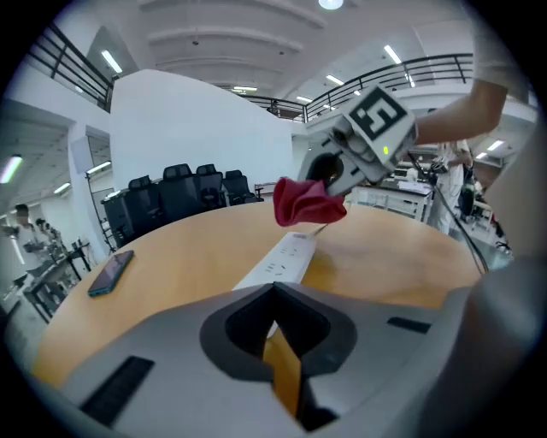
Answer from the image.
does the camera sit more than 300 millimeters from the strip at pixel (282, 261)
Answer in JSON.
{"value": false}
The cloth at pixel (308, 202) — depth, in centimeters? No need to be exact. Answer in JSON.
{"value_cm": 18}
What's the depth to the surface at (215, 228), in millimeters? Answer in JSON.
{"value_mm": 401}
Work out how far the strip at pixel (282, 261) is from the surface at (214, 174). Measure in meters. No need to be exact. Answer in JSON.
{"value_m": 2.23}
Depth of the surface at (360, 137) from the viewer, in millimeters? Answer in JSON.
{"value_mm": 135}
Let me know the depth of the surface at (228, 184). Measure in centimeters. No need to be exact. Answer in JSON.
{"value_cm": 245}
